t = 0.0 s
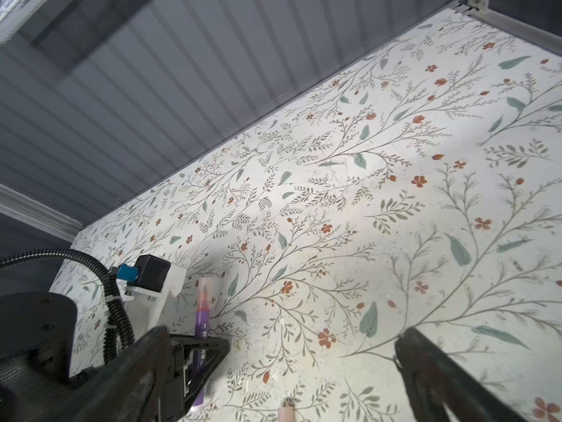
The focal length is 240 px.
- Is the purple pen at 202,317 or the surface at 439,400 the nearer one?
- The surface at 439,400
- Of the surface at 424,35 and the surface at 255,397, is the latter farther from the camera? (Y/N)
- N
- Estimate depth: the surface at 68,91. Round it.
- 20 inches
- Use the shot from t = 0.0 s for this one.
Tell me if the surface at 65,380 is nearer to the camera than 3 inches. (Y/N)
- N
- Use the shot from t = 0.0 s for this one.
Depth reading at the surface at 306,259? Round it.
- 12 inches
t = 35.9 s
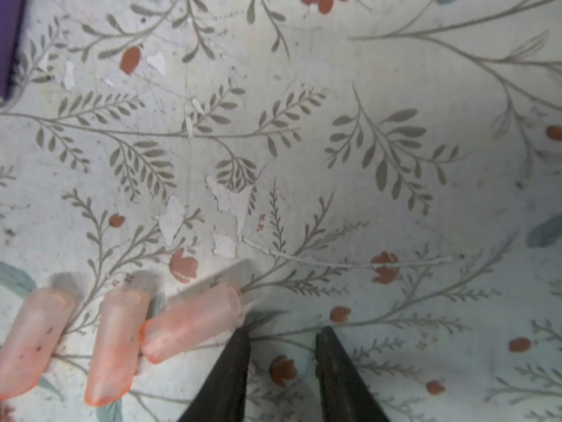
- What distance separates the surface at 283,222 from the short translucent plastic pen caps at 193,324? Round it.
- 2 inches
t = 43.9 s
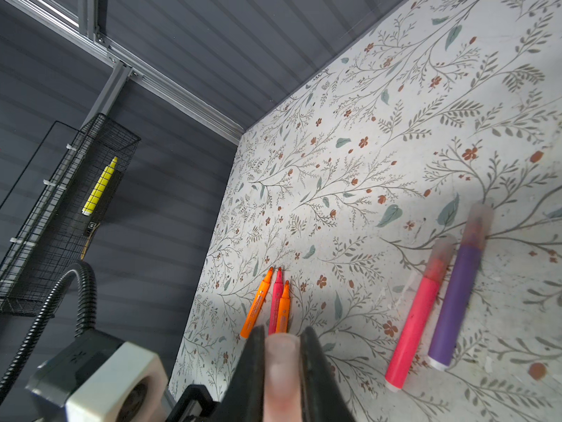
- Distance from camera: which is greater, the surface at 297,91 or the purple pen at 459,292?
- The surface at 297,91
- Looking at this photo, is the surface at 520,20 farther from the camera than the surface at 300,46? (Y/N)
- N
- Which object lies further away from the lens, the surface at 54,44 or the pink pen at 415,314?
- The surface at 54,44
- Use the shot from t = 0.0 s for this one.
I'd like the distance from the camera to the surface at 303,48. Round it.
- 20 inches
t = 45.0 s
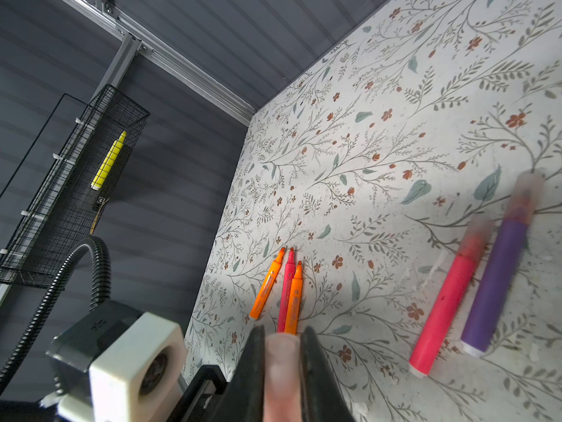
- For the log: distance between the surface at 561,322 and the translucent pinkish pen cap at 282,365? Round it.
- 8 inches
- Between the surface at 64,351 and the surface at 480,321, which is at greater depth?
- The surface at 480,321
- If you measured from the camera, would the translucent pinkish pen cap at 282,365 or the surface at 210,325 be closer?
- The translucent pinkish pen cap at 282,365
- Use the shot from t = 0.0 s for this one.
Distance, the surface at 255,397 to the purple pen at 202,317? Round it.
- 4 inches
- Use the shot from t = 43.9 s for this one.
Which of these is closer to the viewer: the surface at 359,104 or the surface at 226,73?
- The surface at 359,104
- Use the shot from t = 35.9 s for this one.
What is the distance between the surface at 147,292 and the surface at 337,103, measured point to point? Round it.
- 4 inches
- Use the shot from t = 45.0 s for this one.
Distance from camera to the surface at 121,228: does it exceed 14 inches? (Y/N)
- Y
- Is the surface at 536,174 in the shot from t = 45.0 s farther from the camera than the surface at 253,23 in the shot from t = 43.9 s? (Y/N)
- N
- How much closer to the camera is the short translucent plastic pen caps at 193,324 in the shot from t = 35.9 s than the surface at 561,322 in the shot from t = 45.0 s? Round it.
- 2 inches
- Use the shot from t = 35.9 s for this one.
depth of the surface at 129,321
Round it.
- 3 inches
